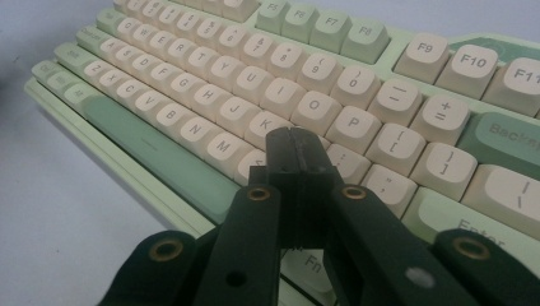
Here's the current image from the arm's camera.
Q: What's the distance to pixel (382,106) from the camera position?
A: 115 millimetres
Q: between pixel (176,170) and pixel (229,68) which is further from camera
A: pixel (229,68)
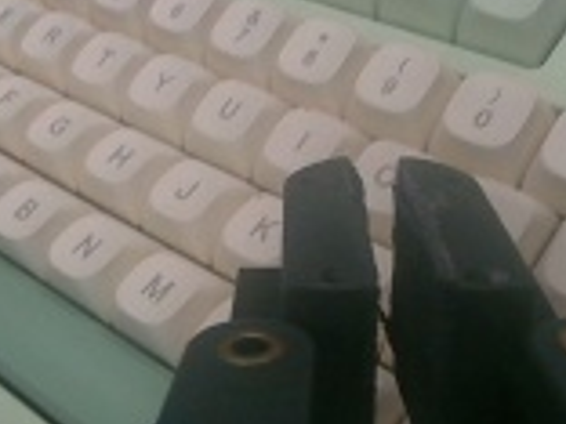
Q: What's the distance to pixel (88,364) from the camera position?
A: 136 millimetres
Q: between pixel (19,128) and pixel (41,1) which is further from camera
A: pixel (41,1)
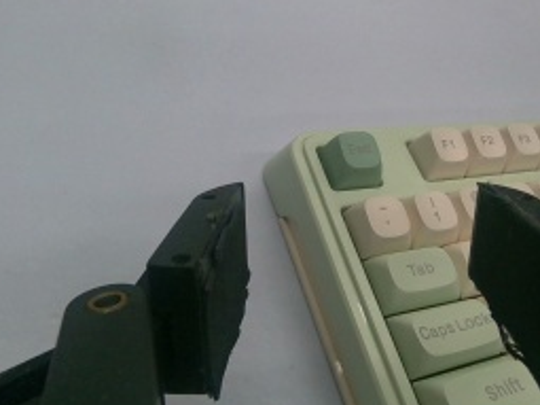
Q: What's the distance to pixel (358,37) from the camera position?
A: 281 millimetres
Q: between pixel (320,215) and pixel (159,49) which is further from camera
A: pixel (159,49)
